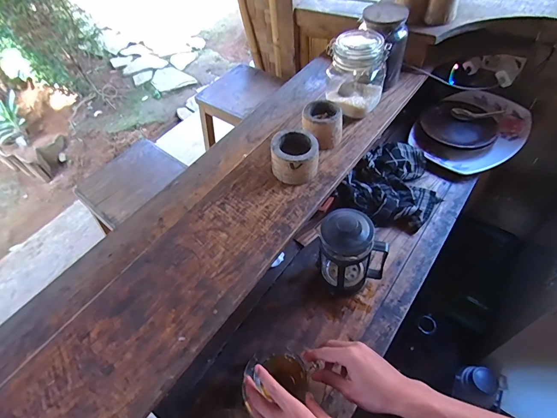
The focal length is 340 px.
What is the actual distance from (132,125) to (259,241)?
2492mm

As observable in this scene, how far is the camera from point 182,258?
57.3 centimetres

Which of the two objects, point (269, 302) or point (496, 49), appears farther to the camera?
point (496, 49)

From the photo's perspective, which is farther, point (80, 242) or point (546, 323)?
point (80, 242)

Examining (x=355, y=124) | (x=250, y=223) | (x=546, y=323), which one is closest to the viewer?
(x=250, y=223)

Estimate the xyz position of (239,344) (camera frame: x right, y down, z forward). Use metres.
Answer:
(-0.073, 0.252, 0.627)

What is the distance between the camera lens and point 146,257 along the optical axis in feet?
1.889

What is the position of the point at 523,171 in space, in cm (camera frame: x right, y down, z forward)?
(89.7, -13.7, 123.5)

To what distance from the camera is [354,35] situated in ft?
2.293

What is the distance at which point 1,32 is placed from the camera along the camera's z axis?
2134 mm

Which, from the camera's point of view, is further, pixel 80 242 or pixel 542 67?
pixel 80 242

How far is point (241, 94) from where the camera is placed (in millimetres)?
1346

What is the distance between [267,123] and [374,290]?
0.592m

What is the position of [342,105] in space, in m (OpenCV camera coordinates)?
(0.140, -0.226, 0.734)

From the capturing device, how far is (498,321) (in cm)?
111.9

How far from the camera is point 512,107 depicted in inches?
36.61

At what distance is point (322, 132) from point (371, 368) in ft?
1.398

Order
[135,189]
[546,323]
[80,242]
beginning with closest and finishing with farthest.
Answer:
[546,323]
[135,189]
[80,242]

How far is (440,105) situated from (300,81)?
46.6 cm

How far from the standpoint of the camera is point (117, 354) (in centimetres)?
48.3

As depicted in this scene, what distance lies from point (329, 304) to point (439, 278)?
73.3 cm

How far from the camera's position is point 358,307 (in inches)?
25.15

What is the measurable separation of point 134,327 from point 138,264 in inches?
4.17
